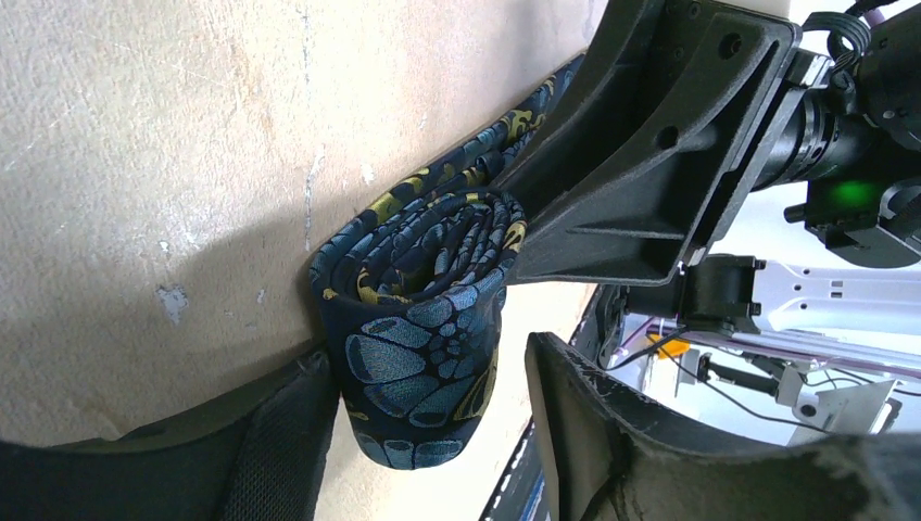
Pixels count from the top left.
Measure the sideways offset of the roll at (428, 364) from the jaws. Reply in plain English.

Lining my fingers up with the roll at (428, 364) takes a sideways move of 0.3 centimeters left.

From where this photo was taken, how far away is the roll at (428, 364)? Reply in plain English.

The camera is separated from the roll at (428, 364) by 12.5 centimeters.

